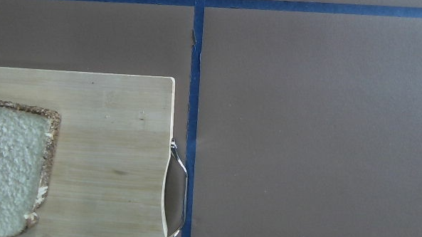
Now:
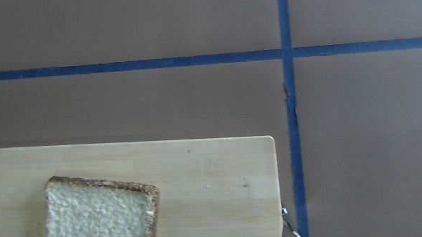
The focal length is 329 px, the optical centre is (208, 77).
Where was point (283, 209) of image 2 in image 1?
[172, 142]
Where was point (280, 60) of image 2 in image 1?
[192, 8]
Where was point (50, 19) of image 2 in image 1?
out of view
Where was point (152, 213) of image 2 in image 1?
[51, 135]
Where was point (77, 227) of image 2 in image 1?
out of view
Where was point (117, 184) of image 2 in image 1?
[20, 106]
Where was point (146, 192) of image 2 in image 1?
[46, 116]
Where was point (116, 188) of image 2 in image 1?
[17, 109]
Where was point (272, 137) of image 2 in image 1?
[173, 78]
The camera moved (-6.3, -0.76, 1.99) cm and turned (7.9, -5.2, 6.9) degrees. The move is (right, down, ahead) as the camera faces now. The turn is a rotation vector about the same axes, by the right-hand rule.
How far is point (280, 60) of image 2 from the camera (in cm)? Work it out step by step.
Match in image 1: (192, 8)
Lens distortion: small
With the camera's turn undone = (192, 8) rotated by (-7.9, 5.2, -6.9) degrees = (217, 55)
Parallax in x = 217 − 280 = -63 px
Pixels from centre = 217 − 208 = 9 px
Depth = (focal length × move right − pixels from centre × move ahead) / parallax = (329 × (-6.3) − 9 × 1.99) / (-63) = (-2072.7 − 17.91) / (-63) = -2090.61 / (-63) = 33.2 cm
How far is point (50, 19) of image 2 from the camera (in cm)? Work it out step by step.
Match in image 1: out of view, so can't triangulate
Estimated depth ≈ 37.0 cm
